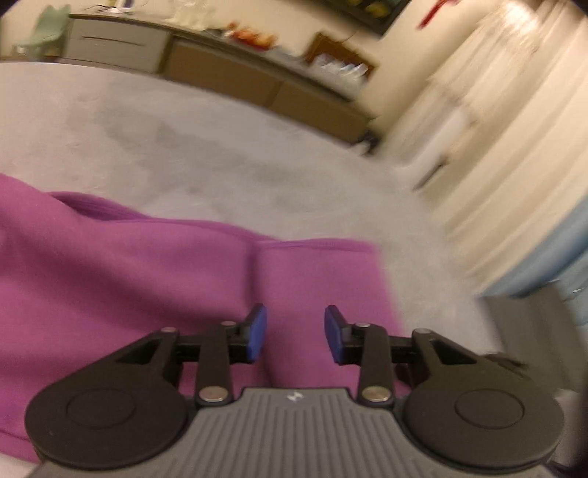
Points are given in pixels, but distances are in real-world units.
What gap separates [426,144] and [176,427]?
1778 mm

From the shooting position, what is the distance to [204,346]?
84mm

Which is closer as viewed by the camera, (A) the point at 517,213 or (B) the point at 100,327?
(B) the point at 100,327

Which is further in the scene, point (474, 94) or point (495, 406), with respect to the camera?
point (474, 94)

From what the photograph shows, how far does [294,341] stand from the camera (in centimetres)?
17.6

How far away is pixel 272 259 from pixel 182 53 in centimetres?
126.0

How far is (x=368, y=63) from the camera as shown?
1361 mm

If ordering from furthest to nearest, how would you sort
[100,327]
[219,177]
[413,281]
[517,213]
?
[517,213]
[413,281]
[219,177]
[100,327]

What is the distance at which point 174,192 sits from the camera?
23.7 cm

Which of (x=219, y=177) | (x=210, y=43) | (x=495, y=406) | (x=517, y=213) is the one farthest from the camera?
(x=517, y=213)

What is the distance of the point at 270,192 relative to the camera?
314 millimetres

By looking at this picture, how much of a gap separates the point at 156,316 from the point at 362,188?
397 millimetres

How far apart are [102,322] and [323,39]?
1691mm

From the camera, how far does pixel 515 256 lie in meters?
1.191

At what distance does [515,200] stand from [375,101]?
1.107 m

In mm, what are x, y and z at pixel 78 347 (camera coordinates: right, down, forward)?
(-117, 50, 106)

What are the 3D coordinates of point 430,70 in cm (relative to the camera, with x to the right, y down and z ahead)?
(90.2, -124.8, 142.1)

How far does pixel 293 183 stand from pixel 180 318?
0.812 ft

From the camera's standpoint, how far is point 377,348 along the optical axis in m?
0.085

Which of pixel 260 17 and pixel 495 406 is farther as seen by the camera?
pixel 260 17

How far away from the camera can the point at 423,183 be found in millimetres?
1730

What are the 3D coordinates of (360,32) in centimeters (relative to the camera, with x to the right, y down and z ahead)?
(37.2, -131.4, 123.2)

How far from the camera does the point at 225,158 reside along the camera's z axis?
30.8 cm
